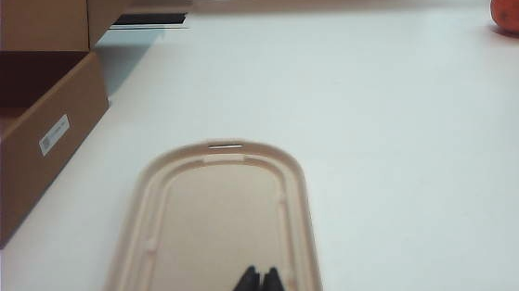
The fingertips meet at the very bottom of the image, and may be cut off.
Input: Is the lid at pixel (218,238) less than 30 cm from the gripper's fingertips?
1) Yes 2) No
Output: 1) Yes
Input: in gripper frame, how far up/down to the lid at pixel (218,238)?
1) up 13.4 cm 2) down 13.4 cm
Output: 2) down 13.4 cm
